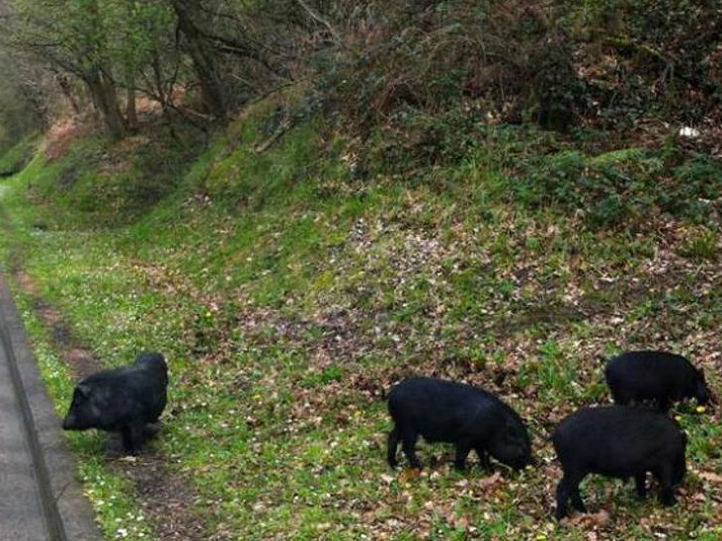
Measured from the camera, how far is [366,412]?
8.99m

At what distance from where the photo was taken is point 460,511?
6602 mm

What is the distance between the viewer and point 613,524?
6.23 metres

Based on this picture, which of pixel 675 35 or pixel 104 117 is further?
pixel 104 117

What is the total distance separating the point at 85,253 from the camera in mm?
20033

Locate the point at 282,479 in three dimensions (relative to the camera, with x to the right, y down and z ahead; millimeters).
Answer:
(-578, 1553, 7572)

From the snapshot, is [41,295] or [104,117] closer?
[41,295]

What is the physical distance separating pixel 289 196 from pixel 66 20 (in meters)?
9.65

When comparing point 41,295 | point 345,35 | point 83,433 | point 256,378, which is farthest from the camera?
point 345,35

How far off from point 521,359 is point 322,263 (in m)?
4.78

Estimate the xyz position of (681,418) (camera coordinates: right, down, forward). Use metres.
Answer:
(2.49, 1.15, 7.83)

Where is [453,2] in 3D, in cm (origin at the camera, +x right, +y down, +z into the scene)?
(160, -462, 1745)

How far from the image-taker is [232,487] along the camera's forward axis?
7519 millimetres

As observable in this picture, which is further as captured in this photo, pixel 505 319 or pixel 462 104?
pixel 462 104

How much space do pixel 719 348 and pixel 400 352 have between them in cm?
308

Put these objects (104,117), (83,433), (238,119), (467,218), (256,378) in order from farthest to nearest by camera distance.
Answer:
1. (104,117)
2. (238,119)
3. (467,218)
4. (256,378)
5. (83,433)

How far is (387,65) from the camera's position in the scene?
58.0ft

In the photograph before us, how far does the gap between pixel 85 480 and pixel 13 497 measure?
0.53m

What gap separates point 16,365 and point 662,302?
6907 mm

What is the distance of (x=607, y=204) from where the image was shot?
40.6 feet

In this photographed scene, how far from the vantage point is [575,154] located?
13.4 m

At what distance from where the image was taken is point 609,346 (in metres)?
9.52

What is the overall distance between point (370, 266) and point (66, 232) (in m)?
13.8
